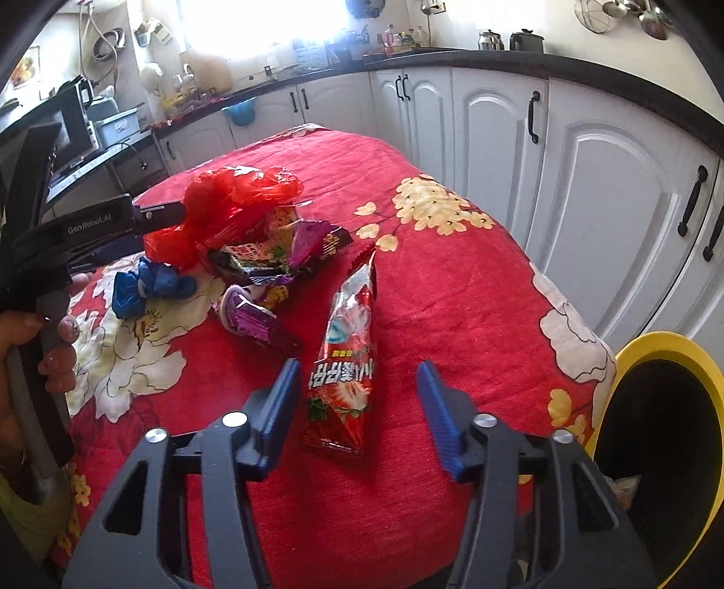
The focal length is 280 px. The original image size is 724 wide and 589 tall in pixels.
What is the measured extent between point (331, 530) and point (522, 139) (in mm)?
756

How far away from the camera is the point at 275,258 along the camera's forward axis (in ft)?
0.587

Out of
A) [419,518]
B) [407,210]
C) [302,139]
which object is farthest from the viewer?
[302,139]

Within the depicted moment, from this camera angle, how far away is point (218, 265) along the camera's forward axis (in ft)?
0.563

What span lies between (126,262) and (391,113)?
1387 millimetres

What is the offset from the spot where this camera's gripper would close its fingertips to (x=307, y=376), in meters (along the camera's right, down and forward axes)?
(-0.027, 0.002, 0.001)

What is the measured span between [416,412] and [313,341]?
6.5 cm

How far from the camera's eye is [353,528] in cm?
7.9

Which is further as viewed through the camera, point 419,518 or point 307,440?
point 307,440

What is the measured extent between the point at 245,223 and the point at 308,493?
0.188m

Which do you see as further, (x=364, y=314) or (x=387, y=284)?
(x=387, y=284)

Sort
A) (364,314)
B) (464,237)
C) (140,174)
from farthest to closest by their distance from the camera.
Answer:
(140,174), (464,237), (364,314)

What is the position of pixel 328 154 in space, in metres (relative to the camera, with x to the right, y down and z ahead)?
(-0.043, -0.194, 0.340)

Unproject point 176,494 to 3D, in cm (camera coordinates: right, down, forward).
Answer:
(-5.1, 5.4, 4.9)

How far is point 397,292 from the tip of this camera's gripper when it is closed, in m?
0.052

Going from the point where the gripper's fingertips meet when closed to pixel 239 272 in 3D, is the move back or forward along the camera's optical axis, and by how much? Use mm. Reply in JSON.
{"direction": "forward", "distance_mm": 22}

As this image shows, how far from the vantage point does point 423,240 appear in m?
0.180

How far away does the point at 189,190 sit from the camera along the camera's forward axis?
0.594 ft

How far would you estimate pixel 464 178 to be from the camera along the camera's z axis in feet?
2.778

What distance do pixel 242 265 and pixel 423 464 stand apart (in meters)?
0.138

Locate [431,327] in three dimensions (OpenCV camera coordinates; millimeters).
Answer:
(36, 15, 136)

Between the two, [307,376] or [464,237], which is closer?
[307,376]

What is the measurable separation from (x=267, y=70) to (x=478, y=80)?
1.651 m

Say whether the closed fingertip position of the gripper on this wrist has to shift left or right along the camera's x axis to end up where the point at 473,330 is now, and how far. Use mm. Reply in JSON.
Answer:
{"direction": "right", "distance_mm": 55}

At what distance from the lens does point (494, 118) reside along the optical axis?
56.6 cm

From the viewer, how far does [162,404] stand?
0.125 m

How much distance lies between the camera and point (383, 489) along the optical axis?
0.292 ft
